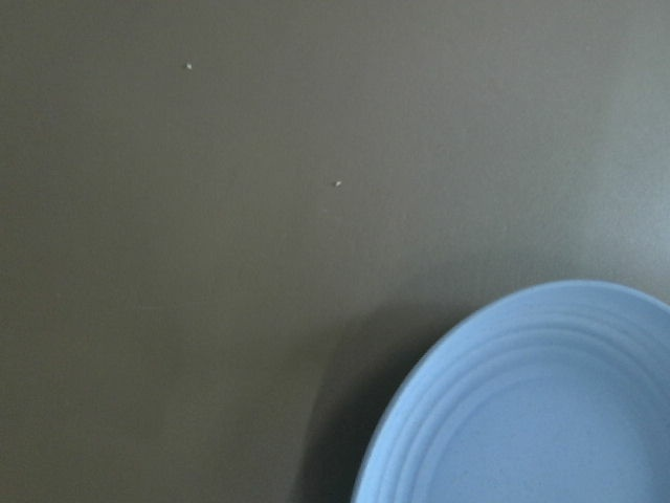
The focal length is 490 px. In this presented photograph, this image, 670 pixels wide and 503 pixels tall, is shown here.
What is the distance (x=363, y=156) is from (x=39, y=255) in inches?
5.50

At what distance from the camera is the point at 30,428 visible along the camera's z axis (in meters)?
0.176

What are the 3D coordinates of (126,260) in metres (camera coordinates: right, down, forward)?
(-0.082, 0.002, 0.192)

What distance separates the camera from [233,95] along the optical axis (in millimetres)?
211

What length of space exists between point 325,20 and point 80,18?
0.343ft

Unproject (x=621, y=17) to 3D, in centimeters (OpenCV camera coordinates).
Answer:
(16.7, -13.9, 28.3)

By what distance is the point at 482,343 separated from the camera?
0.688 feet

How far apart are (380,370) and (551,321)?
8.1cm

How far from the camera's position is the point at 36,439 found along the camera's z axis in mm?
176

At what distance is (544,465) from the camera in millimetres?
231

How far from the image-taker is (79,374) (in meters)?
0.182

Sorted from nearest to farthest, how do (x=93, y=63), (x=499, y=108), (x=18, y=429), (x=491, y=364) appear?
(x=18, y=429) → (x=93, y=63) → (x=491, y=364) → (x=499, y=108)

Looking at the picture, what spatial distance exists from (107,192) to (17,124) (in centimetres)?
4.1

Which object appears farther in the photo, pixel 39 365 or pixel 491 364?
pixel 491 364

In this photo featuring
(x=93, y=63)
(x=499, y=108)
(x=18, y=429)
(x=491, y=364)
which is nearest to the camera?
(x=18, y=429)

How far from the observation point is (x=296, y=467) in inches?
7.93

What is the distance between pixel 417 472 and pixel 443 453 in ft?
0.050

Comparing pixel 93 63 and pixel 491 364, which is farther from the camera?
pixel 491 364

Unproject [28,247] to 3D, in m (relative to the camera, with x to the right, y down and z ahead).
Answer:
(-0.115, -0.002, 0.182)

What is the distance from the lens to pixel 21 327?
0.179 meters

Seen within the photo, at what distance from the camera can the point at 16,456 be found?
174mm

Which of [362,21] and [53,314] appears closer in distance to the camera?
[53,314]

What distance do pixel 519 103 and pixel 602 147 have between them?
0.184 ft
